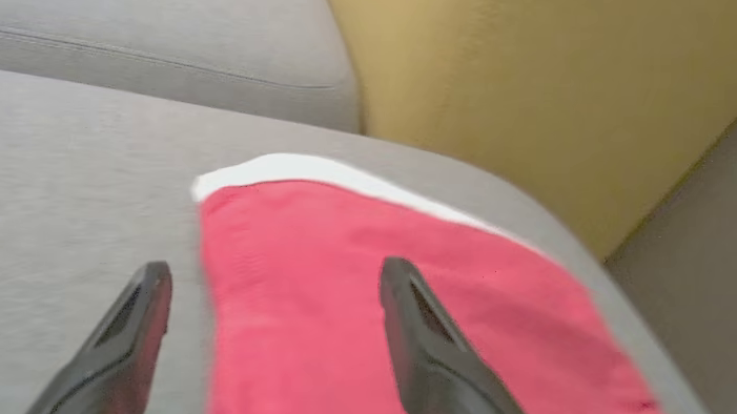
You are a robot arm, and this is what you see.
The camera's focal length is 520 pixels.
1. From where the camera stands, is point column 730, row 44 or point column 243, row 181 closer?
point column 243, row 181
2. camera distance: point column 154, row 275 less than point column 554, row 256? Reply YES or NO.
YES
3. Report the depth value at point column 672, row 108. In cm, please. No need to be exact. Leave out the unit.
51
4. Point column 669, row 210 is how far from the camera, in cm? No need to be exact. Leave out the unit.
61
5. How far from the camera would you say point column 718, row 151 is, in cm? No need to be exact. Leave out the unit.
57
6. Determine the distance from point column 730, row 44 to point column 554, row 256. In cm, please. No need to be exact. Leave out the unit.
28
